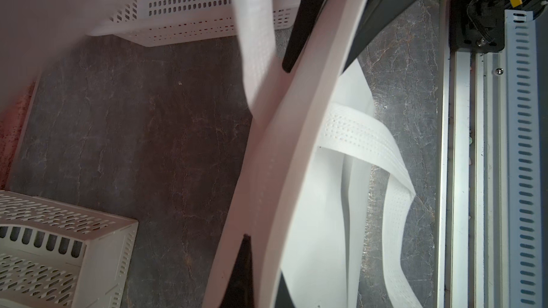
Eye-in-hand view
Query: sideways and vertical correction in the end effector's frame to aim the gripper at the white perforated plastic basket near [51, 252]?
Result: Left 33.7 centimetres; down 23.0 centimetres
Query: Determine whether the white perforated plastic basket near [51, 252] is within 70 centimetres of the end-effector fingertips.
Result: Yes
